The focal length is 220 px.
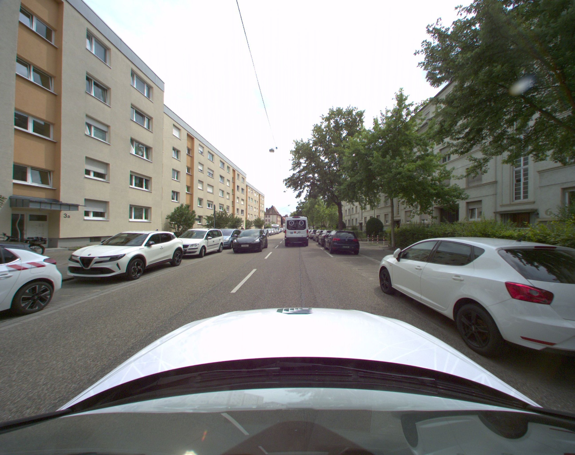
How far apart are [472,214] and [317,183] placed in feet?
64.2

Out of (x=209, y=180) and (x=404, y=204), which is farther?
(x=209, y=180)

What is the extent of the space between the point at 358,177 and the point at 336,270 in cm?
1112

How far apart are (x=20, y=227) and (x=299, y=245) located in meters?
17.0

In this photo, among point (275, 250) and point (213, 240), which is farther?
point (275, 250)

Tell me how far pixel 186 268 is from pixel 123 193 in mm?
12812

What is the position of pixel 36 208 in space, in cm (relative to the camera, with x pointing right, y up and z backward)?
(-1275, 89, -1076)

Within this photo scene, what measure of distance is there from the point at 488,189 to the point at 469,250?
19.6m

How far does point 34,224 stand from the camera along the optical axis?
12.2 meters

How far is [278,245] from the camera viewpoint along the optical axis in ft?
65.5

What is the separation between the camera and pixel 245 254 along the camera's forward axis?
1348 centimetres

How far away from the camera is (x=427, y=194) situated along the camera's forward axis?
14694 millimetres

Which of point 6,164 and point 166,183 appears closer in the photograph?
point 6,164

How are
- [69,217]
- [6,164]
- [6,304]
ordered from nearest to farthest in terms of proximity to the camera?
1. [6,304]
2. [6,164]
3. [69,217]

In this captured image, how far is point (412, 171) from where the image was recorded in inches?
537

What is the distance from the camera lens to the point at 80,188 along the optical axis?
45.6ft

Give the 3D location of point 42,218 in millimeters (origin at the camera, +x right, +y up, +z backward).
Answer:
(-14966, 463, -12939)

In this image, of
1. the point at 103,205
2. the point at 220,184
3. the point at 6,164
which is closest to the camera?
the point at 6,164

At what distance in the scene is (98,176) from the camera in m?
15.7

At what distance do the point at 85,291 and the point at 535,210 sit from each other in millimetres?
22832

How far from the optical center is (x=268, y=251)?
14863 mm

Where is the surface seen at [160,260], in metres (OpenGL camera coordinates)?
(-5.07, -1.32, -8.32)

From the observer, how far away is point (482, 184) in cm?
1769
